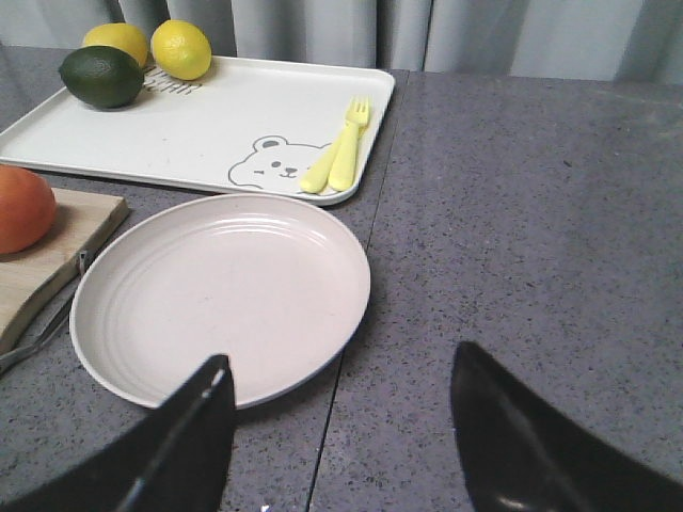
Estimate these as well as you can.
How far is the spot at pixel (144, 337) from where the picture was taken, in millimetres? 348 mm.
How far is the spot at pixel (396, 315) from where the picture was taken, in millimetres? 361 mm.
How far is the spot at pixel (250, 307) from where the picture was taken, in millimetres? 368 mm.
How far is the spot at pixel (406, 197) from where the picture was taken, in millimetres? 462 mm.
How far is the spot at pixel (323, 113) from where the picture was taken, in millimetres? 574 mm.
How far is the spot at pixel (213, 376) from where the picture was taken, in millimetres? 101 mm.
